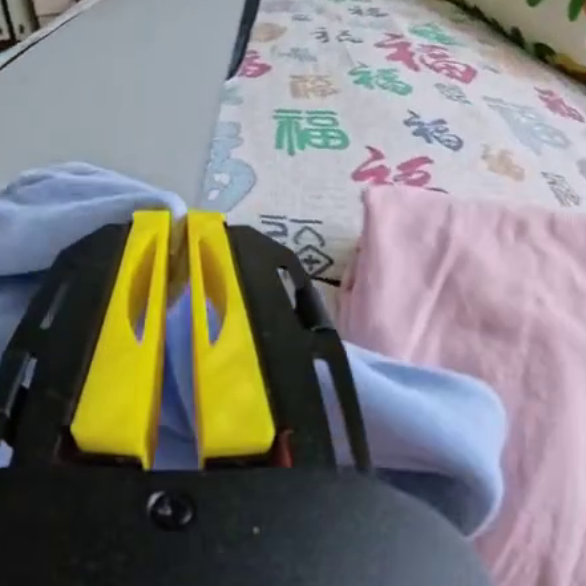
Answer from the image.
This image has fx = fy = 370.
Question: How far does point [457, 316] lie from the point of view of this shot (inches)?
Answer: about 10.1 inches

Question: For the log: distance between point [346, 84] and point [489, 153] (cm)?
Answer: about 25.9 centimetres

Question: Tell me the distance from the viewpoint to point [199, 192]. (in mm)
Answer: about 360 millimetres

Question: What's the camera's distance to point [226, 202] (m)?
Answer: about 0.385 metres

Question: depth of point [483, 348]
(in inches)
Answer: about 9.3 inches

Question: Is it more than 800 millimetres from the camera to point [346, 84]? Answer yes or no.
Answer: no

